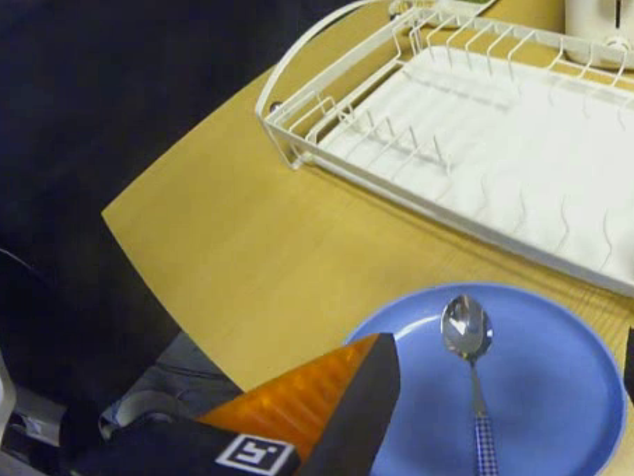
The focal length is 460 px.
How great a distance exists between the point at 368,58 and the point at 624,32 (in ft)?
1.070

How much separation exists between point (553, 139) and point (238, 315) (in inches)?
13.84

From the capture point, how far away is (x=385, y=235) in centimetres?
40.5

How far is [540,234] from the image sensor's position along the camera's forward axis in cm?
33.3

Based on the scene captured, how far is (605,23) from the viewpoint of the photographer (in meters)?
0.356

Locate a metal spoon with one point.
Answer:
[473, 388]

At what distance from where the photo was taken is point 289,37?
3.291 feet

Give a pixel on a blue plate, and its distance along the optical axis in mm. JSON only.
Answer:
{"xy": [531, 395], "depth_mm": 269}

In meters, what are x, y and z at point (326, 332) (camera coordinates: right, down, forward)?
(0.003, 0.088, 0.375)

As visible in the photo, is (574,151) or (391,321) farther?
(574,151)

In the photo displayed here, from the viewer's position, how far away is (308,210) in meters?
0.459

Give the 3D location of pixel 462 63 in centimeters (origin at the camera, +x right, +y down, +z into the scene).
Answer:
(16.2, -23.6, 48.4)

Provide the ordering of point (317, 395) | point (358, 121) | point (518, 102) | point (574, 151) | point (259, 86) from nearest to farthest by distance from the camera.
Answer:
point (317, 395) → point (574, 151) → point (518, 102) → point (358, 121) → point (259, 86)

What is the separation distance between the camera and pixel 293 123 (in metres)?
0.530

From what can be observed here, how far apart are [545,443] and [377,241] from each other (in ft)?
0.771

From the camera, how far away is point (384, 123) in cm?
47.8

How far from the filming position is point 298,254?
0.433m

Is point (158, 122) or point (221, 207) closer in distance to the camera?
point (221, 207)

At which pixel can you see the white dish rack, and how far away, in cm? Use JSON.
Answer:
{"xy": [503, 150], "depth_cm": 39.4}

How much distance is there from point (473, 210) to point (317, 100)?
0.274 meters
